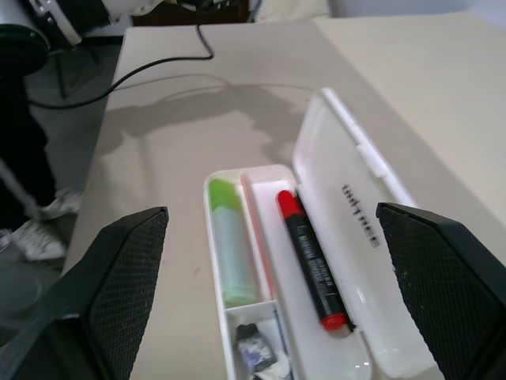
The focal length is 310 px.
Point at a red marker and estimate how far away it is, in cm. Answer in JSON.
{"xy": [310, 262], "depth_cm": 24.4}
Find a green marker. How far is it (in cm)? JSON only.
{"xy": [230, 246], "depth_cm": 25.4}
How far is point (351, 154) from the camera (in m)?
0.221
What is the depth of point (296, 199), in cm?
29.2
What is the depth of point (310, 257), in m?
0.246
